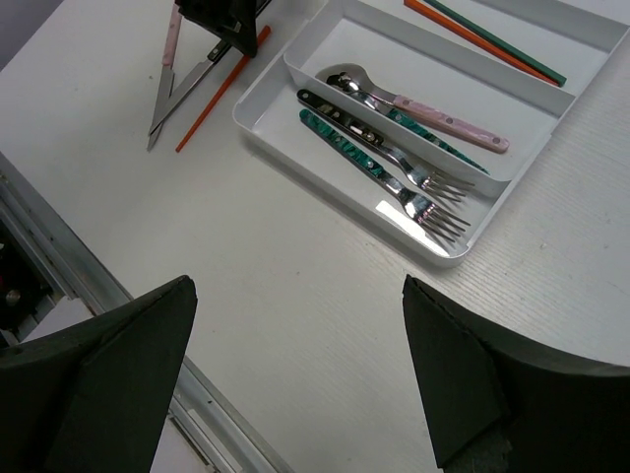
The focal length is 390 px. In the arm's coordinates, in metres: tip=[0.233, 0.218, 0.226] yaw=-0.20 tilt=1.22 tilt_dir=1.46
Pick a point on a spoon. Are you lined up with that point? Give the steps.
Spoon: pixel (348, 78)
Going straight down, the gripper lands at: (367, 333)
Offset right in the picture ≈ -0.006 m
Offset up in the picture ≈ 0.258 m
Picture right, in the arm's axes = (cos(yaw), sin(yaw)) = (cos(-0.20), sin(-0.20)) = (0.980, -0.199)
Picture up, in the arm's axes = (-sin(yaw), cos(yaw)) = (0.199, 0.980)
Move = offset right × picture right + offset up × picture up = -0.006 × (0.980, -0.199) + 0.258 × (0.199, 0.980) = (0.045, 0.254) m
Goal = tip + move = (0.233, 0.218) + (0.045, 0.254) = (0.278, 0.472) m
Length of the move = √(0.045² + 0.254²) = 0.258 m
Lined up (within 0.02 m)? 0.258 ≥ 0.02, so no
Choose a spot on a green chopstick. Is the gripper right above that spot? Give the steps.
Green chopstick: pixel (549, 74)
Going straight down, the gripper lands at: (367, 333)
Offset right in the picture ≈ 0.183 m
Offset up in the picture ≈ 0.233 m
Picture right, in the arm's axes = (cos(yaw), sin(yaw)) = (cos(-0.20), sin(-0.20)) = (0.980, -0.199)
Picture up, in the arm's axes = (-sin(yaw), cos(yaw)) = (0.199, 0.980)
Move = offset right × picture right + offset up × picture up = 0.183 × (0.980, -0.199) + 0.233 × (0.199, 0.980) = (0.226, 0.192) m
Goal = tip + move = (0.233, 0.218) + (0.226, 0.192) = (0.459, 0.410) m
Length of the move = √(0.226² + 0.192²) = 0.297 m
Lined up (within 0.02 m)? 0.297 ≥ 0.02, so no
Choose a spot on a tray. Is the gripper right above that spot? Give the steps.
Tray: pixel (395, 43)
Going straight down, the gripper lands at: (367, 333)
Offset right in the picture ≈ 0.044 m
Offset up in the picture ≈ 0.302 m
Picture right, in the arm's axes = (cos(yaw), sin(yaw)) = (cos(-0.20), sin(-0.20)) = (0.980, -0.199)
Picture up, in the arm's axes = (-sin(yaw), cos(yaw)) = (0.199, 0.980)
Move = offset right × picture right + offset up × picture up = 0.044 × (0.980, -0.199) + 0.302 × (0.199, 0.980) = (0.103, 0.287) m
Goal = tip + move = (0.233, 0.218) + (0.103, 0.287) = (0.336, 0.505) m
Length of the move = √(0.103² + 0.287²) = 0.305 m
Lined up (within 0.02 m)? 0.305 ≥ 0.02, so no
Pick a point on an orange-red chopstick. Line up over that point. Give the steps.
Orange-red chopstick: pixel (266, 32)
Going straight down, the gripper lands at: (367, 333)
Offset right in the picture ≈ -0.107 m
Offset up in the picture ≈ 0.359 m
Picture right, in the arm's axes = (cos(yaw), sin(yaw)) = (cos(-0.20), sin(-0.20)) = (0.980, -0.199)
Picture up, in the arm's axes = (-sin(yaw), cos(yaw)) = (0.199, 0.980)
Move = offset right × picture right + offset up × picture up = -0.107 × (0.980, -0.199) + 0.359 × (0.199, 0.980) = (-0.033, 0.373) m
Goal = tip + move = (0.233, 0.218) + (-0.033, 0.373) = (0.200, 0.591) m
Length of the move = √((-0.033)² + 0.373²) = 0.374 m
Already lined up (within 0.02 m)? 0.374 ≥ 0.02, so no
